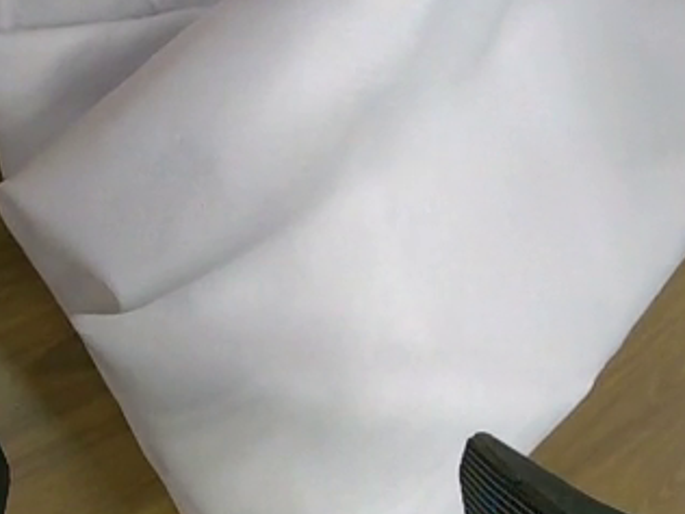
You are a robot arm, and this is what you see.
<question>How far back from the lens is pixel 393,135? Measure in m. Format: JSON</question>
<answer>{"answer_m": 0.201}</answer>
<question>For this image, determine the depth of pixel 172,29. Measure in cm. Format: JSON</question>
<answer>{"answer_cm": 18.1}</answer>
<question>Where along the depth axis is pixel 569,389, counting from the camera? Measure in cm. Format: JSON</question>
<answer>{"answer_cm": 25.7}</answer>
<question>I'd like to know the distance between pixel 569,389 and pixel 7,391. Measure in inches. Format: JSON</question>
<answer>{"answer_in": 6.3}</answer>
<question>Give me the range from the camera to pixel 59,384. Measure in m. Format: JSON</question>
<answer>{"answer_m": 0.193}</answer>
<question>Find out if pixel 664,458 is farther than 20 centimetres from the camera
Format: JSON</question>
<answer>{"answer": true}</answer>
